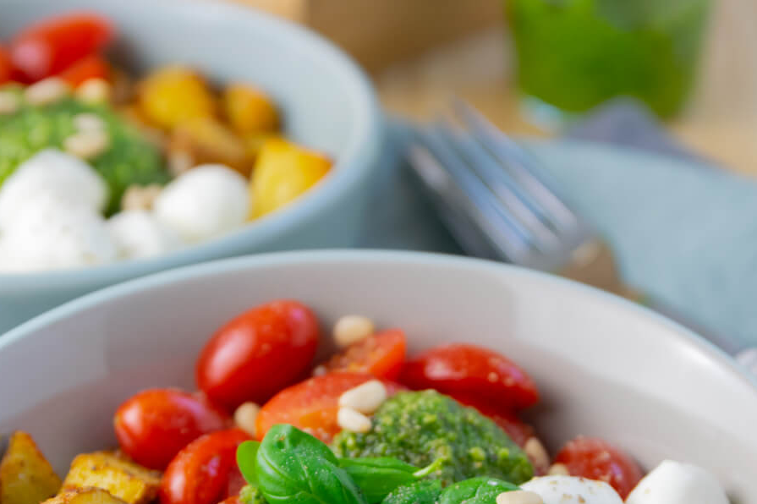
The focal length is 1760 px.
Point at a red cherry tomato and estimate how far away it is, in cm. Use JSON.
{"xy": [312, 404], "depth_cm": 39.0}
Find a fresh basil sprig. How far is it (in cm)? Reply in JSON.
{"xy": [305, 482], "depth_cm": 35.5}
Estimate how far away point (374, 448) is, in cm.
37.8
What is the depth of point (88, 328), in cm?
39.9
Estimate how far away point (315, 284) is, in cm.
41.9
